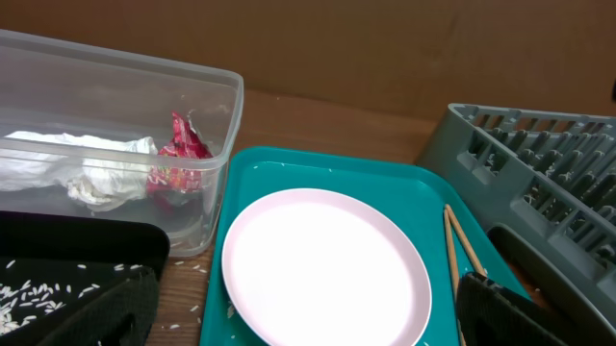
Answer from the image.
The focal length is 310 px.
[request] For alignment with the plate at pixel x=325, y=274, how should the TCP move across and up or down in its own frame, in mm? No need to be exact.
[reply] 16 millimetres to the right, 135 millimetres down
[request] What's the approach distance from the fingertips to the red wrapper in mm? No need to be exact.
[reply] 131 millimetres
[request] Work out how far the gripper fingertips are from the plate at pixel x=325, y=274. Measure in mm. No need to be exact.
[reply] 198 millimetres
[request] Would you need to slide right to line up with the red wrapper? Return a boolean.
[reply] false
